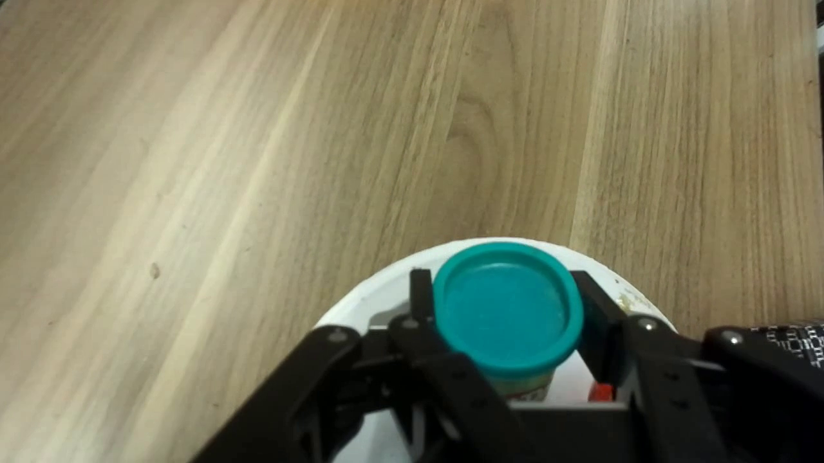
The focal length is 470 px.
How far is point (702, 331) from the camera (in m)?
0.250
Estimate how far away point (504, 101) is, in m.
0.259
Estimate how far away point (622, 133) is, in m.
0.274
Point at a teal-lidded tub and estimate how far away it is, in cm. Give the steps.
Location: (508, 315)
Edges: (453, 255), (564, 360)
Size in the image = √((564 - 453)² + (360 - 255)²) = 153 px
Actual size ≈ 4.7 cm
Depth = focal length · actual size / size in the image = 470 · 4.7 / 153 = 14.4 cm
